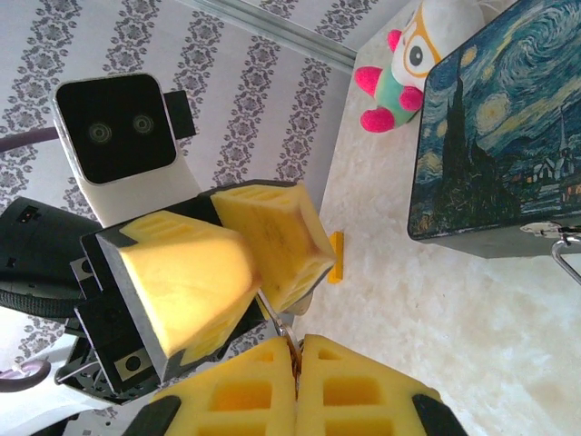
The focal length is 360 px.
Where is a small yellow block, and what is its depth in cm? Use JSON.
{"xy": [339, 236], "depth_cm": 64.3}
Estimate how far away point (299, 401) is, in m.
0.063
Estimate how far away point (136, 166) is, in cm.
16.4
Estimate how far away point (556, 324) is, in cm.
26.5
